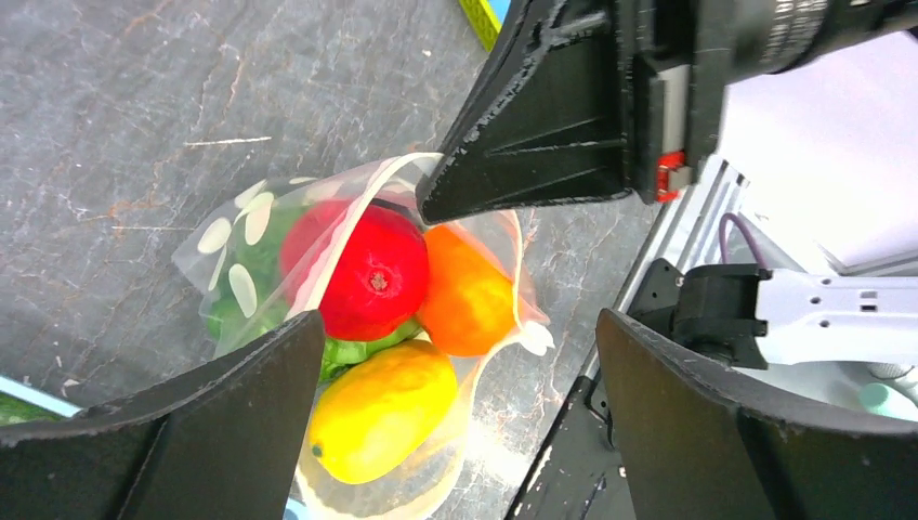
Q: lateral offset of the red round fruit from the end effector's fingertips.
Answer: 42 mm left.
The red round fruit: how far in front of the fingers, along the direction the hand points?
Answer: About 58 mm.
